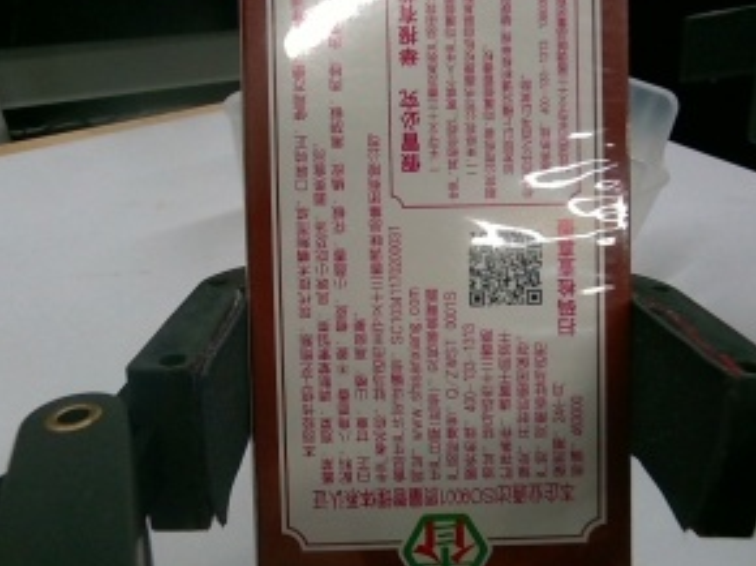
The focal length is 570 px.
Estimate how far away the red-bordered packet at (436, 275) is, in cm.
7.9
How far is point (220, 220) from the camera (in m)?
0.35
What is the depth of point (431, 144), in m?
0.08
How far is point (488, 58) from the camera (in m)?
0.08
